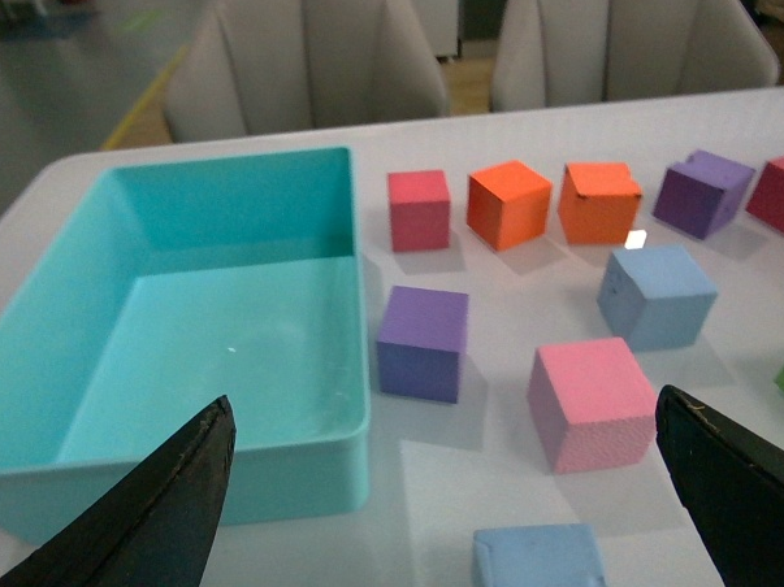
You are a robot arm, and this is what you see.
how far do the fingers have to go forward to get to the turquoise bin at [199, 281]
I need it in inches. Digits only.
14.3
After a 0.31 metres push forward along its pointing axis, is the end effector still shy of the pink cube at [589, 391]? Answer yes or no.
no
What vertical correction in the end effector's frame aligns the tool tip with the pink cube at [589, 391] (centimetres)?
down by 14.0
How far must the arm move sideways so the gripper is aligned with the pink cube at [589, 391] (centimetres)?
right by 11.4
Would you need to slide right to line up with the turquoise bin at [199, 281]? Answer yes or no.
no
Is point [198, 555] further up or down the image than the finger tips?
down
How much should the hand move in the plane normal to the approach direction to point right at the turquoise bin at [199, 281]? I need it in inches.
left by 7.4, then down by 7.2
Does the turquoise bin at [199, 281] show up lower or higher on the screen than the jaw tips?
higher
